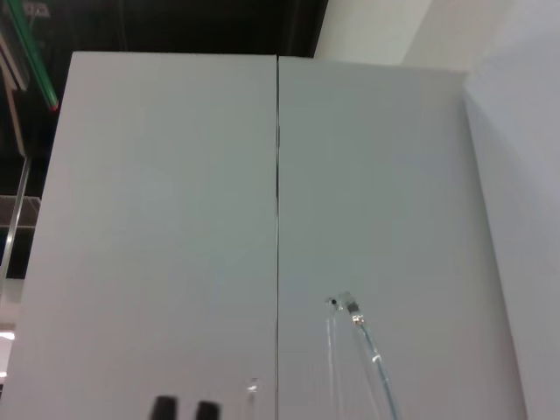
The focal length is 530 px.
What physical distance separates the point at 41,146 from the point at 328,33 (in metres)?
2.901

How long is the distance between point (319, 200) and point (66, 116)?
464 mm

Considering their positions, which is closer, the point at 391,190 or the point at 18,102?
the point at 391,190

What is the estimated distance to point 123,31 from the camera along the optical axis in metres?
3.614

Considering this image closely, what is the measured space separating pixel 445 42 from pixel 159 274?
0.951 metres

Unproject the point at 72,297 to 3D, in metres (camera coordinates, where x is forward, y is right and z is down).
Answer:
(0.793, -0.317, 0.127)

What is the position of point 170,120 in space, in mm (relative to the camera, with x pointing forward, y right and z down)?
(956, -208, -164)

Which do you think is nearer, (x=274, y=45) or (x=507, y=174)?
(x=507, y=174)

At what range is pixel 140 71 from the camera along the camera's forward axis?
39.13 inches

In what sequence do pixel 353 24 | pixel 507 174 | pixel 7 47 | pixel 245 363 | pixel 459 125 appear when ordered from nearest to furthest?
pixel 245 363 → pixel 507 174 → pixel 459 125 → pixel 353 24 → pixel 7 47

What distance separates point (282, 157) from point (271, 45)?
9.698 feet

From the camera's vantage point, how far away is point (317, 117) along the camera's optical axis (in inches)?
39.51

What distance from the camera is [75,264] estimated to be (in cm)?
81.5

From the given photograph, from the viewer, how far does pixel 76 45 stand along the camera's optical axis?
370.7cm

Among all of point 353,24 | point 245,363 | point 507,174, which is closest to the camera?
point 245,363

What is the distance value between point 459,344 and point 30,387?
2.080ft

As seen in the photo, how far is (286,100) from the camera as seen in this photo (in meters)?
1.013

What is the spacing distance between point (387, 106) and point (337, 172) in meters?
0.191

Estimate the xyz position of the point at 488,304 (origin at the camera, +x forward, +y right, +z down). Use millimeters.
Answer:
(879, 334, 153)

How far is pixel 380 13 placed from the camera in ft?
6.322

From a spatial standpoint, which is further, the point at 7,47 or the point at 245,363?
the point at 7,47

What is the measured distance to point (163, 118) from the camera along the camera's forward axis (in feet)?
3.133

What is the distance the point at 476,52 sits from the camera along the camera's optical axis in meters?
1.179
